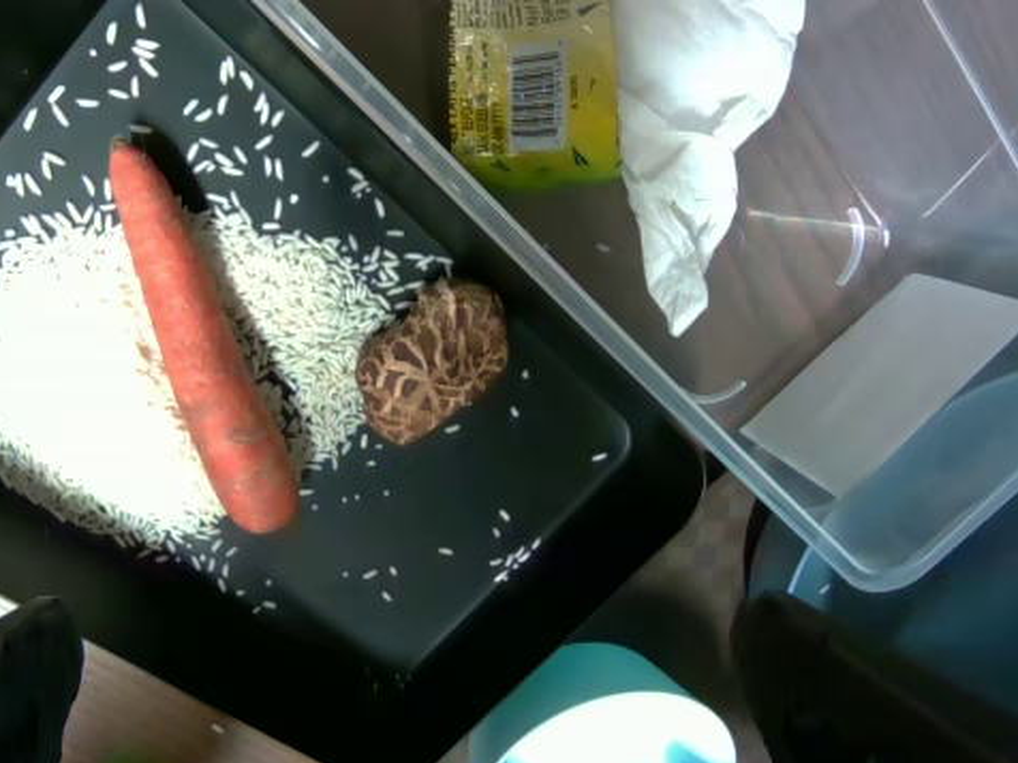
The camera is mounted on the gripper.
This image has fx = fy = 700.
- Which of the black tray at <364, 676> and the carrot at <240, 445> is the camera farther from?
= black tray
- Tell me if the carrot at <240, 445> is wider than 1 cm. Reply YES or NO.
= YES.
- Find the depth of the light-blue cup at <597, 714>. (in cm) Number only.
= 26.4
